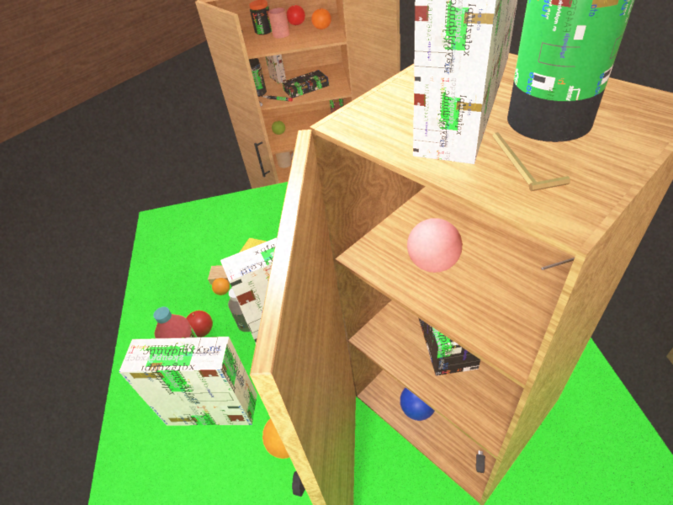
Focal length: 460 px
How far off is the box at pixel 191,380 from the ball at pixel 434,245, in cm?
48.0
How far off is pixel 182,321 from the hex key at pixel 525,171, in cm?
72.9
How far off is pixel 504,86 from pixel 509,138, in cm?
10.0
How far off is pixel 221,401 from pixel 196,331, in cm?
23.4
